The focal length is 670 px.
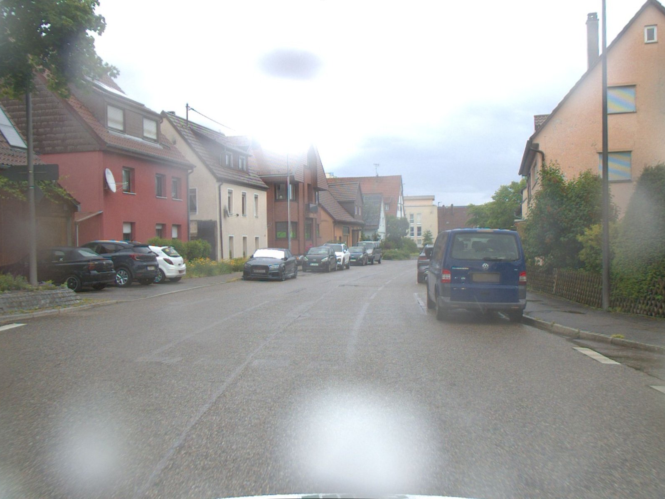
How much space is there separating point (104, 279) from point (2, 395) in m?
14.9

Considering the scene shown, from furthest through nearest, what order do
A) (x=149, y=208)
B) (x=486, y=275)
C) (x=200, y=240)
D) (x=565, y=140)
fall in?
1. (x=200, y=240)
2. (x=149, y=208)
3. (x=565, y=140)
4. (x=486, y=275)

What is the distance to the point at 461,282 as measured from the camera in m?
14.2

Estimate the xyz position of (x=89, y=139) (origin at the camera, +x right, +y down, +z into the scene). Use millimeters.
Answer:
(-10379, -4457, 28465)

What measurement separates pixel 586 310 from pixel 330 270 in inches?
986

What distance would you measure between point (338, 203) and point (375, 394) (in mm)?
71636

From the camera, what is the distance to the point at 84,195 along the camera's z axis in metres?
28.6

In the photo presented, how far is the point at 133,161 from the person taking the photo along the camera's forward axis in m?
30.7

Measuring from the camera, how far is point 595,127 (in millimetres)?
27668

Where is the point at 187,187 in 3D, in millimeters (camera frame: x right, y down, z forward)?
(-7826, -3177, 36096)

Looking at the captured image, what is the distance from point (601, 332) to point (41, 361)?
919 centimetres

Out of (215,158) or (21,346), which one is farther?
(215,158)

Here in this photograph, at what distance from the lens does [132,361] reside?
29.6 feet

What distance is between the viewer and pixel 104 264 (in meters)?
21.3

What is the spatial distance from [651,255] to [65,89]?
42.3ft

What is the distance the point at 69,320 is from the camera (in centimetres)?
1340

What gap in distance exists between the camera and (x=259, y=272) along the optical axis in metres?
29.3

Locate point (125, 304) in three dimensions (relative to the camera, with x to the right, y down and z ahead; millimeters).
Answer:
(-5312, 1343, 17145)

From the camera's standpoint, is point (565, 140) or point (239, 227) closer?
point (565, 140)

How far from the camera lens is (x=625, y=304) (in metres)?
15.1

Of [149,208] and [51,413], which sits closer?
[51,413]

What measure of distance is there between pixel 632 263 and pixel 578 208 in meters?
5.07

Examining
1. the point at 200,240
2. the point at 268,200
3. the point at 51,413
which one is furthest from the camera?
the point at 268,200
